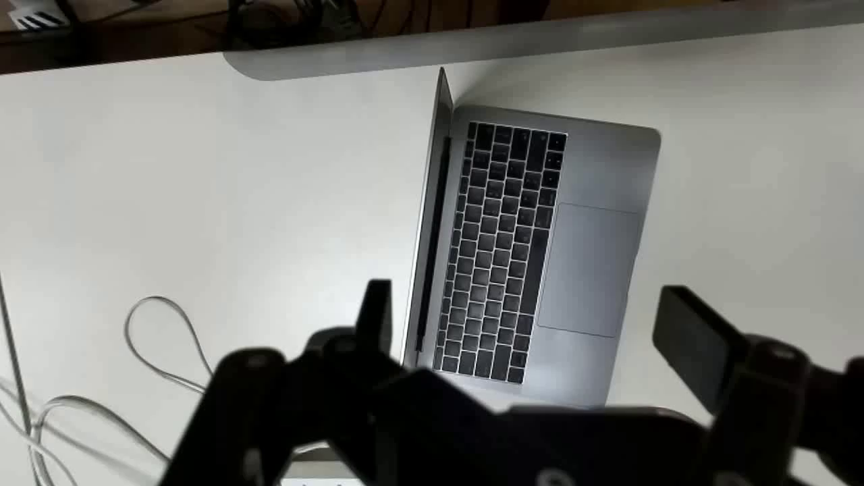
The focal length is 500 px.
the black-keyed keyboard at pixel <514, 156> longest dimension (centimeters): 27.7
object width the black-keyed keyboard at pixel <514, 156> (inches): 4.0
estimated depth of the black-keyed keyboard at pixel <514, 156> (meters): 0.519
